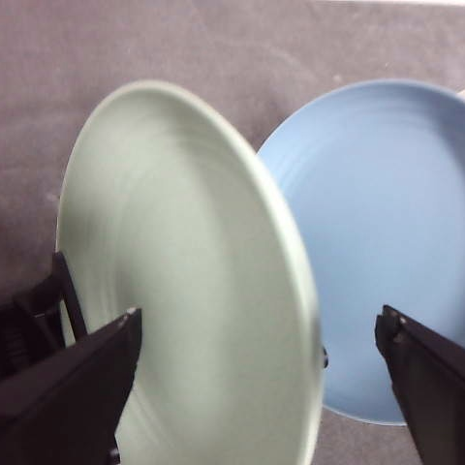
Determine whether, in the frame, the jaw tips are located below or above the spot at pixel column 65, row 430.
above
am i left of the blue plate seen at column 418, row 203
yes
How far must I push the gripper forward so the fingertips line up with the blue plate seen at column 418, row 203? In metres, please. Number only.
0.144
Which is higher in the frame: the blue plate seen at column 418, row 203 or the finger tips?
the blue plate seen at column 418, row 203
